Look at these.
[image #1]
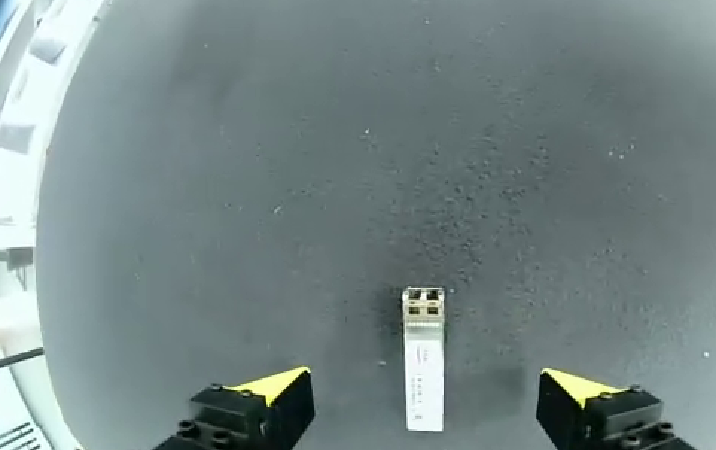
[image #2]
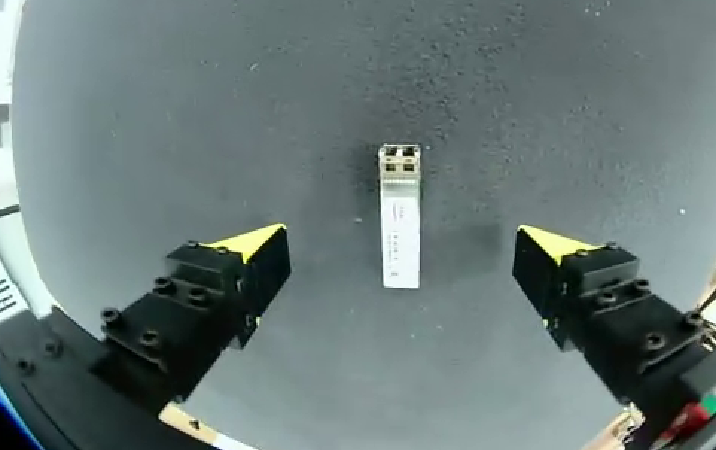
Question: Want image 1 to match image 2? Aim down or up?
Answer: Down

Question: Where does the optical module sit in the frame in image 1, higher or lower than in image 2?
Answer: Lower

